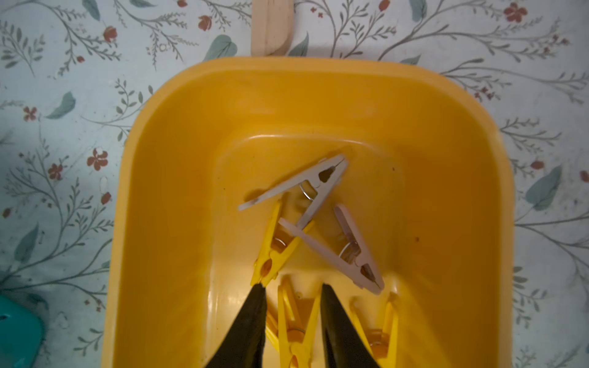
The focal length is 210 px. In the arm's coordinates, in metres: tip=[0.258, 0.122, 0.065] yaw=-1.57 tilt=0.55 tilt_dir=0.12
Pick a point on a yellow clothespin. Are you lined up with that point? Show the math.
Yellow clothespin: at (273, 257)
Going straight down, the gripper lands at: (298, 262)
Error right in the picture ≈ -0.016 m
Error up in the picture ≈ 0.007 m
Picture right, in the arm's axes = (cos(yaw), sin(yaw)) = (cos(-1.57), sin(-1.57)) = (0.001, -1.000)
Picture up, in the arm's axes = (-sin(yaw), cos(yaw)) = (1.000, 0.001)
Move = error right × picture right + error up × picture up = -0.016 × (0.001, -1.000) + 0.007 × (1.000, 0.001) = (0.007, 0.016) m
New position = tip + move = (0.258, 0.122) + (0.007, 0.016) = (0.265, 0.138) m
Length of the move = √(0.007² + 0.016²) = 0.017 m
Lined up (within 0.02 m)? 0.017 < 0.02, so yes
